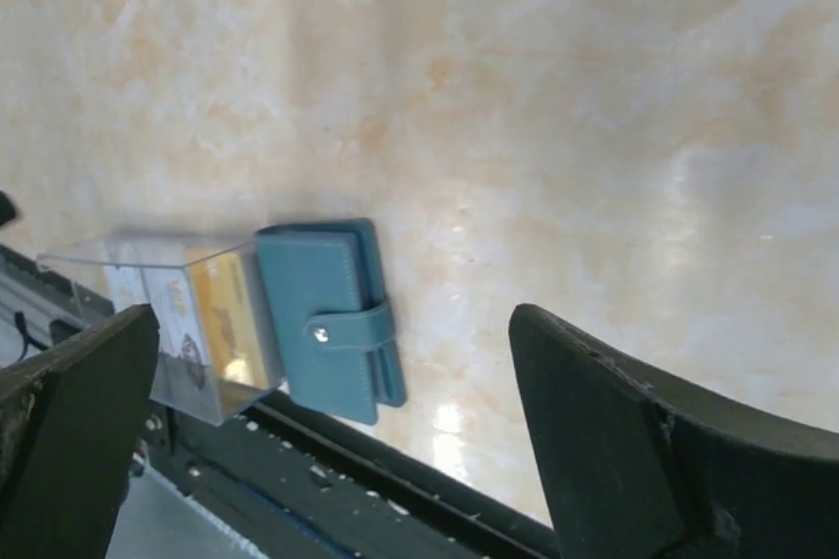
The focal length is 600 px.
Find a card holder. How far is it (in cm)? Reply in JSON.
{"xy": [317, 255], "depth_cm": 31.0}
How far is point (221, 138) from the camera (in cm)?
36.3
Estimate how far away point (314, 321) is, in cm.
31.9
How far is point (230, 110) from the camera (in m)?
0.35
